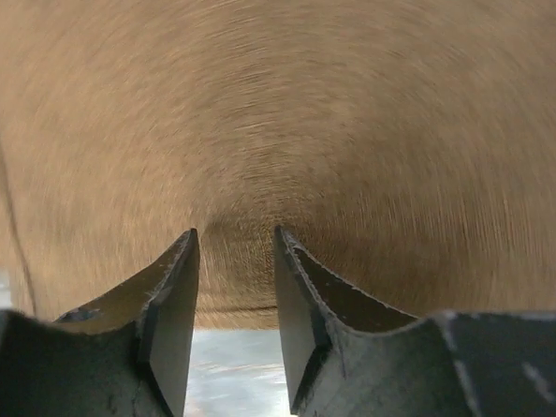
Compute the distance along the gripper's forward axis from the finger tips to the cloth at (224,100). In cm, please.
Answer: 3.7 cm.
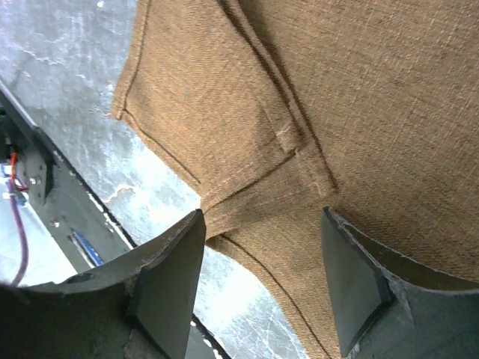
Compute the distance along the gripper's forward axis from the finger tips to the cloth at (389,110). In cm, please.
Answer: 2.4 cm.
